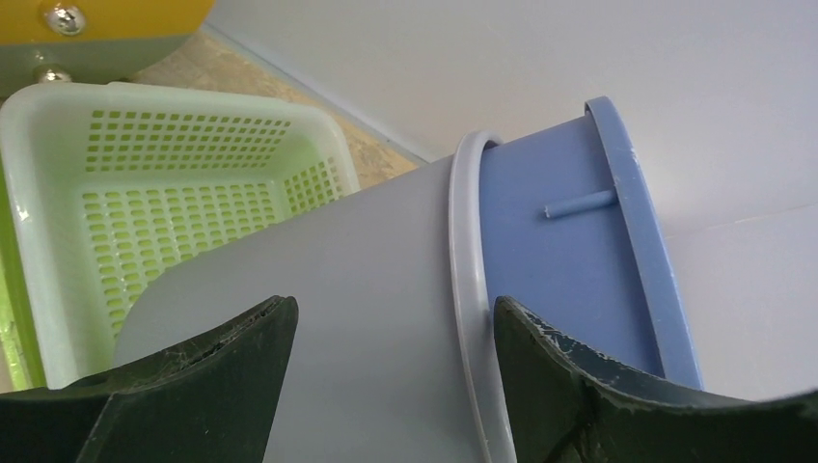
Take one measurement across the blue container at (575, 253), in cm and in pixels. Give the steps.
True size: about 6.3 cm
Edge pixels: (487, 291), (662, 239)
Size in pixels = sqrt((662 - 487)^2 + (291 - 239)^2) = 183 px
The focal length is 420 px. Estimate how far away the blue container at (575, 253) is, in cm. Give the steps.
Distance = focal length * true size / size in pixels = 420 * 6.3 / 183 = 14.5 cm
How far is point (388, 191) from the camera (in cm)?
20.4
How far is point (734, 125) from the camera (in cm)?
57.3
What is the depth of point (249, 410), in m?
0.106
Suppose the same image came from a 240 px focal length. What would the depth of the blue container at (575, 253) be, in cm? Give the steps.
Distance = focal length * true size / size in pixels = 240 * 6.3 / 183 = 8.3 cm
